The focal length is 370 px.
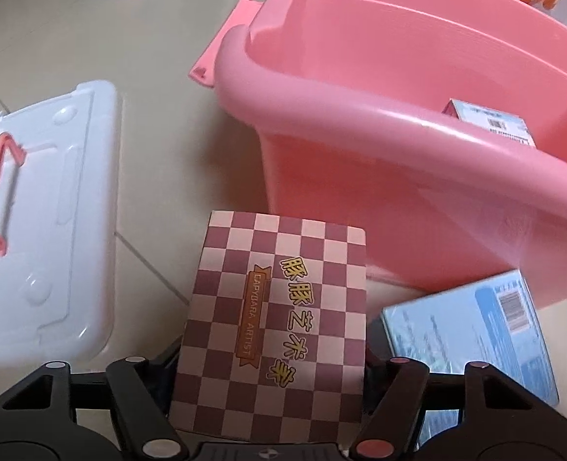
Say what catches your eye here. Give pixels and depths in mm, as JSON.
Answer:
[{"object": "light blue box", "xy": [473, 331], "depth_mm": 160}, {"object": "pink-and-maroon checkered box", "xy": [277, 314], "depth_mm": 120}, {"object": "pink storage bin", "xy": [399, 135], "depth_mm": 106}]

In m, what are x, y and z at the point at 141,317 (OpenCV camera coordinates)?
(-0.096, 0.058, 0.229)

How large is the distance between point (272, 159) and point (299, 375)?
90 mm

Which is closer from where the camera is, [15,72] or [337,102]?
[337,102]

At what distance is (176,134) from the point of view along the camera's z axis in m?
0.311

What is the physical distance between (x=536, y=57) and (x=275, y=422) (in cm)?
30.9

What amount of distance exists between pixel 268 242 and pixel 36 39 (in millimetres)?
569

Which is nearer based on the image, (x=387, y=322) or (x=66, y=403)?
(x=66, y=403)

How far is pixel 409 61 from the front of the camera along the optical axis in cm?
25.4

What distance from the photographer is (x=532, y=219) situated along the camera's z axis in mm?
139

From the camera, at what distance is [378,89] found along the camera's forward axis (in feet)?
0.928

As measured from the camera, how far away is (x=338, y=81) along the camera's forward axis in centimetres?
28.3

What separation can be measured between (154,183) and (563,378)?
38.0 centimetres

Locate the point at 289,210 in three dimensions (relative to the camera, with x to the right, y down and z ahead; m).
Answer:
(0.003, -0.010, 0.186)

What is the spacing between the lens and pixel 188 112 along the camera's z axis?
0.326 m

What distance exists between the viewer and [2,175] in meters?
0.269

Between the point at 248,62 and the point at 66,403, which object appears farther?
the point at 248,62

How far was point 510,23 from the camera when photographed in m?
0.203
